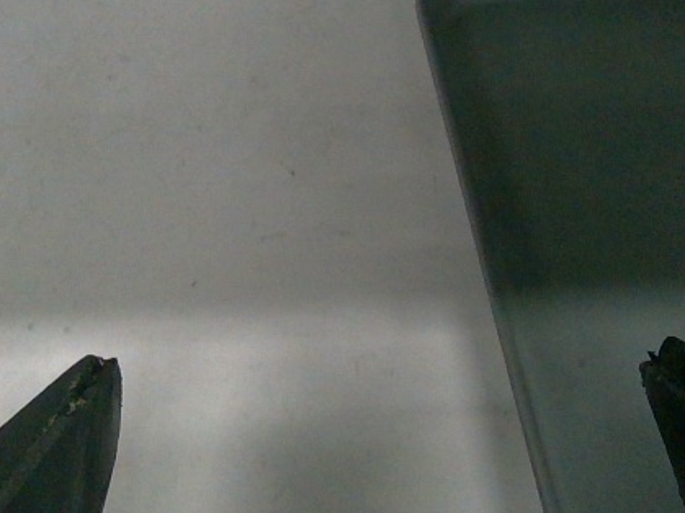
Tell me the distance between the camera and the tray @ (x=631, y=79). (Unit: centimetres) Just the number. 18.6
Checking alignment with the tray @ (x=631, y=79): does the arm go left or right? right
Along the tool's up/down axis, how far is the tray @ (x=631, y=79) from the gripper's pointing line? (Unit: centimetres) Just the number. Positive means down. -1.1
